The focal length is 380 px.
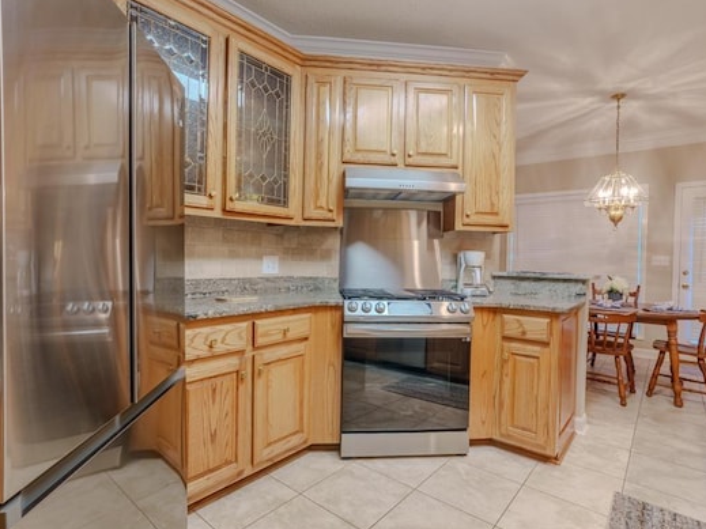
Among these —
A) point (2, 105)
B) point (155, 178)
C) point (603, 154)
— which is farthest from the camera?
point (603, 154)

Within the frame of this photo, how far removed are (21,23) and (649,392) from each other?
4.21 m

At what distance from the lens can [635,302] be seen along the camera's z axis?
3706 mm

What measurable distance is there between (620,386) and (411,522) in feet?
7.56

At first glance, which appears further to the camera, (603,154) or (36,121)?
(603,154)

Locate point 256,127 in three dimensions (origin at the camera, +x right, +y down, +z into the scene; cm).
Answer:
(-55, -78, 217)

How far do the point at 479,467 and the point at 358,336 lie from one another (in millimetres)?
952

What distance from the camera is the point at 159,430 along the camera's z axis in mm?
989

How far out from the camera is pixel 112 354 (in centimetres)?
78

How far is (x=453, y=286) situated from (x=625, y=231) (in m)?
3.15

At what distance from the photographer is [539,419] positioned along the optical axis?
2102mm

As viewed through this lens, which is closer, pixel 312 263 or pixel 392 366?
pixel 392 366

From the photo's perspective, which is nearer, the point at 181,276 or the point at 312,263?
the point at 181,276

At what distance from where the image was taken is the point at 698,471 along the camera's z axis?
2058mm

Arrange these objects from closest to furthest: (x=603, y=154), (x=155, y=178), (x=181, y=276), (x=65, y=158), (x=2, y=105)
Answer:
(x=2, y=105) → (x=65, y=158) → (x=155, y=178) → (x=181, y=276) → (x=603, y=154)

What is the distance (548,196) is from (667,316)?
240 cm

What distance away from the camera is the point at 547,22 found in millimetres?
2317

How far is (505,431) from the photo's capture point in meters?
2.21

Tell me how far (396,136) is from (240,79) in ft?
3.23

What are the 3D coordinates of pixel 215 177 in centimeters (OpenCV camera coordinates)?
(-71, -45, 198)

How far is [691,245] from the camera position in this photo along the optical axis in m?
4.13

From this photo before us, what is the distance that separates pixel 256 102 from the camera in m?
2.16

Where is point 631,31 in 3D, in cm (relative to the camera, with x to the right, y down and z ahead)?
(178, -149, 241)
